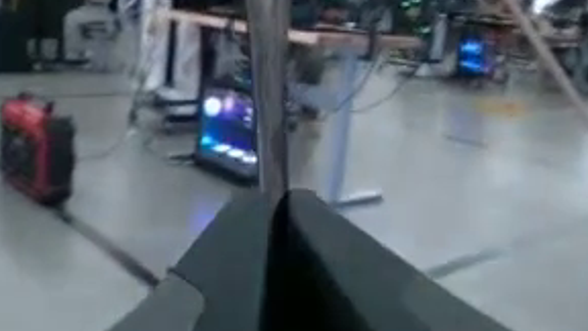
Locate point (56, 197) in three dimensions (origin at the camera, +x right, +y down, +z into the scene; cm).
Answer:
(-108.0, 14.4, 292.8)

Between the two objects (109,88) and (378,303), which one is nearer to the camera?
(378,303)

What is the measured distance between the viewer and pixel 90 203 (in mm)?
3001

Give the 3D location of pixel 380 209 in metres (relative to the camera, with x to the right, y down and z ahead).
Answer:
(0.419, 0.211, 3.426)

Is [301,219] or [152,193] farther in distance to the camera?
[152,193]

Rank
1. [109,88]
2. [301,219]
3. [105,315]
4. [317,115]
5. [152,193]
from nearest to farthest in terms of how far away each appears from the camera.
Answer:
[301,219] < [105,315] < [152,193] < [317,115] < [109,88]

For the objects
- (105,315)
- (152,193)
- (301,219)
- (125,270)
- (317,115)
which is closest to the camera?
(301,219)

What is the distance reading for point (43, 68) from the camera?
17.511ft

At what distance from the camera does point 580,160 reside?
4962 mm

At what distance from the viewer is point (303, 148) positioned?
3.773 meters

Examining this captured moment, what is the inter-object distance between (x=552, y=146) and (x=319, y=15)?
265.4 cm

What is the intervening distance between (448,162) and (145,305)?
14.782ft

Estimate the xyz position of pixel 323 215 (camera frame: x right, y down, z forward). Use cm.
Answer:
(0.4, 0.7, 9.5)

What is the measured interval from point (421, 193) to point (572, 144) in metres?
2.180

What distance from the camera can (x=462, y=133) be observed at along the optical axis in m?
5.239

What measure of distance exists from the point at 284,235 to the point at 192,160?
378.6 centimetres

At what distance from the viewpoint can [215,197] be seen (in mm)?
3330

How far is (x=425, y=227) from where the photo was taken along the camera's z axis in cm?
325.6

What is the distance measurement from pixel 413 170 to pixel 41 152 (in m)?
2.250

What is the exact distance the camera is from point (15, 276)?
225.2cm

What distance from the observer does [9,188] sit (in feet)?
9.910

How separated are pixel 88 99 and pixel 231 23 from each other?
201.7cm

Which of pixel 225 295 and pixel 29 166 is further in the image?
pixel 29 166
